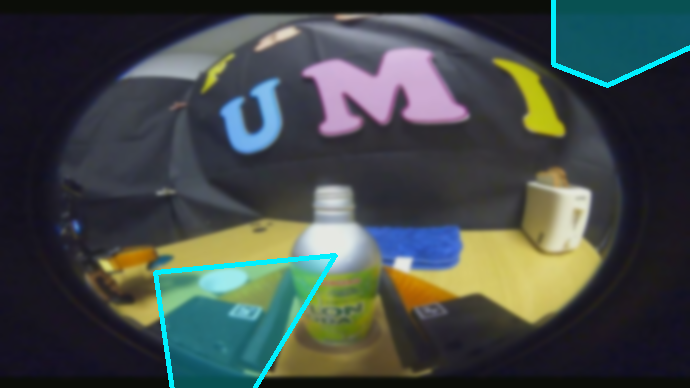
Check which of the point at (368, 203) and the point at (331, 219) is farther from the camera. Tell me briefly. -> The point at (368, 203), by depth.
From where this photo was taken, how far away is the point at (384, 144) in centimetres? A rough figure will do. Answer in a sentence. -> The depth is 41 centimetres.
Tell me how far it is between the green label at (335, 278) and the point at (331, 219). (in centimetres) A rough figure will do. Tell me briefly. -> Estimated: 4 centimetres.
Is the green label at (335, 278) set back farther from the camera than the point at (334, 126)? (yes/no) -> No.
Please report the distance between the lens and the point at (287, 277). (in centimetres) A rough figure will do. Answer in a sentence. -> It's roughly 12 centimetres from the lens.
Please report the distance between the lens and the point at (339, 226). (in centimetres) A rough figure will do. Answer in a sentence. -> I'd estimate 11 centimetres.
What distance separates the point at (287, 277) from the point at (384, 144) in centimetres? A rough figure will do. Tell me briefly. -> Just about 37 centimetres.
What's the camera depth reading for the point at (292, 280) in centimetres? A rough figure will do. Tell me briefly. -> About 12 centimetres from the camera.
